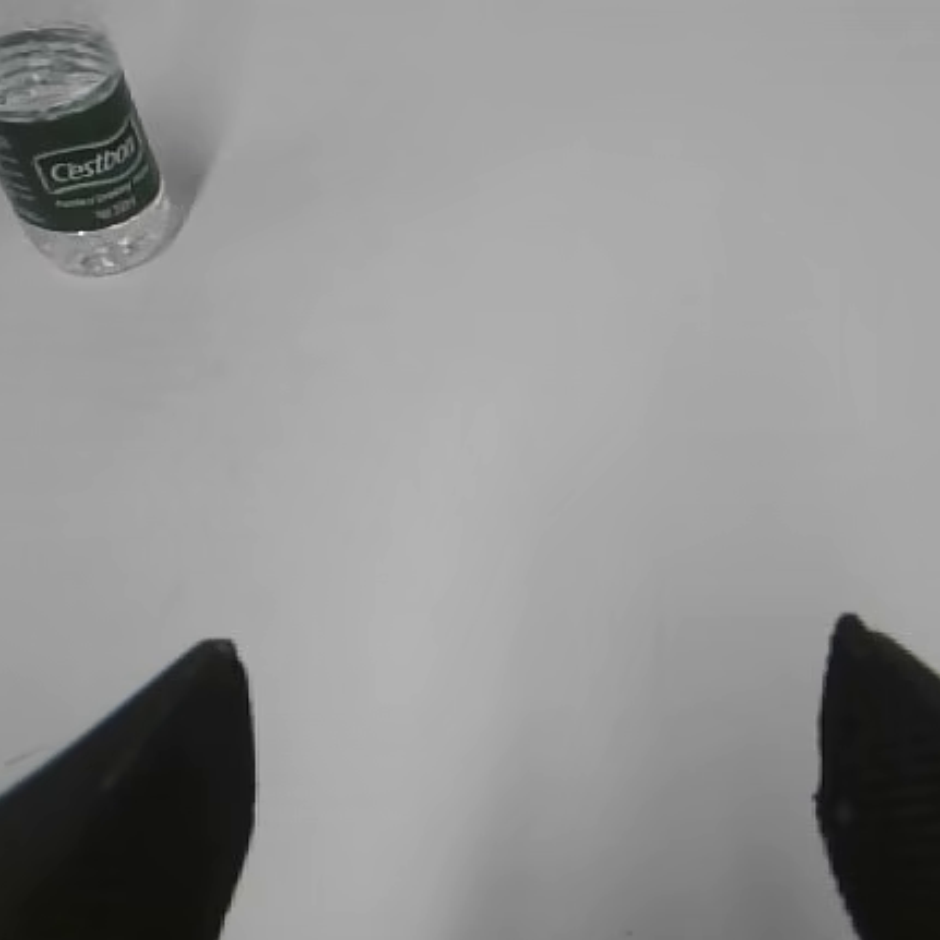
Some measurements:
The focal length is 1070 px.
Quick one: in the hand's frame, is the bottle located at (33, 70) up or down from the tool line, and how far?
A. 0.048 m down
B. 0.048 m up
B.
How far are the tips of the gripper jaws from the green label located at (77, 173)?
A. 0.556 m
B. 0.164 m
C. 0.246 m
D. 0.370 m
D.
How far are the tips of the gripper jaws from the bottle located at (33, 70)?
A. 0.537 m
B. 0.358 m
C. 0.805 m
B.
